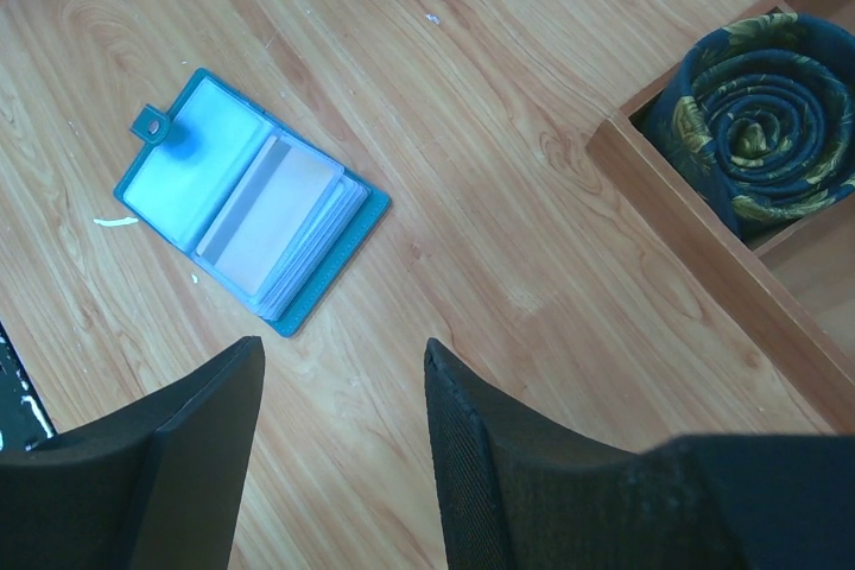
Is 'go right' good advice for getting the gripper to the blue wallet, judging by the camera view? No
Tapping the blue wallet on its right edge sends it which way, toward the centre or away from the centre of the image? Away from the centre
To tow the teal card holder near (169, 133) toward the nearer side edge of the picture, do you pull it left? Yes
